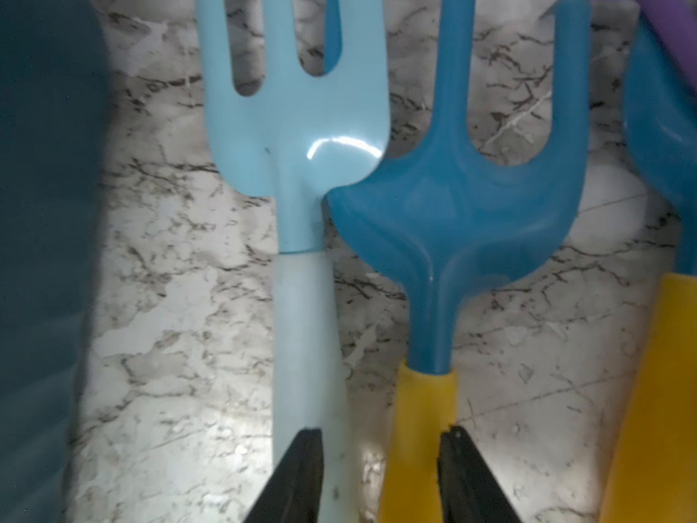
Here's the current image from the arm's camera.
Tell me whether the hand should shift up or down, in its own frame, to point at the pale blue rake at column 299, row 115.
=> Up.
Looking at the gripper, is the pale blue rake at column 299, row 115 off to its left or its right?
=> Left.
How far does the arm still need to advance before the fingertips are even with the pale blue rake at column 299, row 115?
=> 5 cm.
